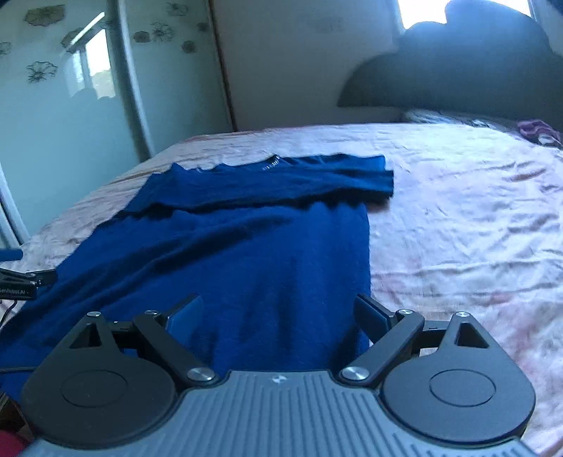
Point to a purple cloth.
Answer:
(538,130)

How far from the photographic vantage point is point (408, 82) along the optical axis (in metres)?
1.202

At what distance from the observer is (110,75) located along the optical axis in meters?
0.836

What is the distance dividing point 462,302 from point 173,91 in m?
1.507

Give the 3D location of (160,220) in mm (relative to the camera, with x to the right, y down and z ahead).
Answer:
(-174, -23, 356)

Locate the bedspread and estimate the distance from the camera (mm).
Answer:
(457,229), 237 mm

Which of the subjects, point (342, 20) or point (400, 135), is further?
point (342, 20)

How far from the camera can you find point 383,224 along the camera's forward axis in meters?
0.272

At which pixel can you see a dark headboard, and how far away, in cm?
(457, 77), 104.8 cm

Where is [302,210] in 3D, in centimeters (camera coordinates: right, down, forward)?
(2.7, -3.1, 31.6)

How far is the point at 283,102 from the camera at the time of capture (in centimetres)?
155.5

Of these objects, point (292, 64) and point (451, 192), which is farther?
point (292, 64)

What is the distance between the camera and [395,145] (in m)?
0.530

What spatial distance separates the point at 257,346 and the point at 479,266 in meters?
0.198

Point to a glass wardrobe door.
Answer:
[70, 105]

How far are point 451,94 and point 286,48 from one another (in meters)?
1.042

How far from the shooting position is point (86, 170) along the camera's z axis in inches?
33.17

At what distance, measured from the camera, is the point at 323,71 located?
1357mm

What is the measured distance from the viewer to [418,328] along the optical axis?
0.262ft

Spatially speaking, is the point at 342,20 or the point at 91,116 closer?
the point at 91,116

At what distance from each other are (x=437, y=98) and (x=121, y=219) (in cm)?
161.6
